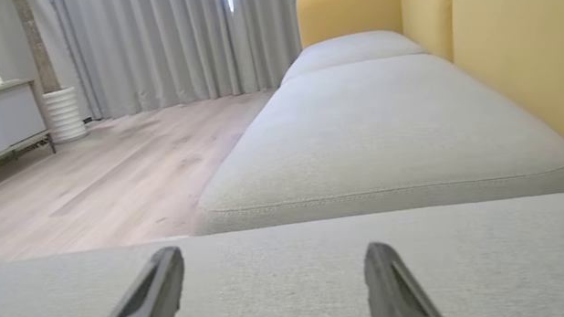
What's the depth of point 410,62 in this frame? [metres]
1.365
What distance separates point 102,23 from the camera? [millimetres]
3752
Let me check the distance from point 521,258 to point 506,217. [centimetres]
7.7
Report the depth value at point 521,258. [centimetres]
31.6
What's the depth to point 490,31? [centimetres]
108.3
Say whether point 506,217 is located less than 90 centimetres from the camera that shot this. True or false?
true
